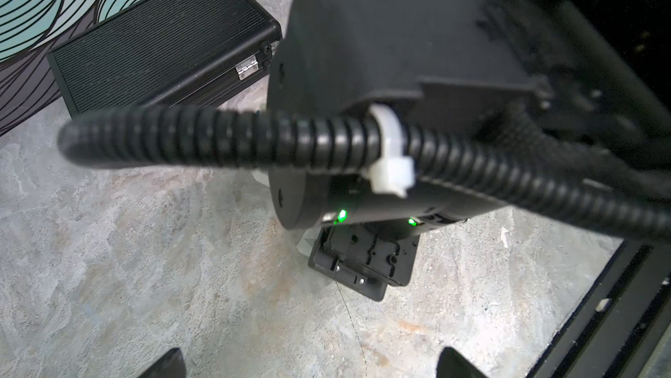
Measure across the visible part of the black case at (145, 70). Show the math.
Real span: about 29.1 cm
Endpoints: (70, 113), (261, 6)
Span in pixels = sqrt((261 - 70)^2 + (113 - 6)^2) = 219 px
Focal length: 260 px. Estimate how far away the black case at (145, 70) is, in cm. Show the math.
Distance from the camera = focal length * real span / span in pixels = 260 * 29.1 / 219 = 34.5 cm
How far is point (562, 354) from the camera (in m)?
0.245
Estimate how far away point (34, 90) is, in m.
0.441
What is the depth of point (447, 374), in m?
0.088
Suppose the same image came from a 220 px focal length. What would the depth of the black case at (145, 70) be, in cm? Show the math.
Distance from the camera = focal length * real span / span in pixels = 220 * 29.1 / 219 = 29.2 cm
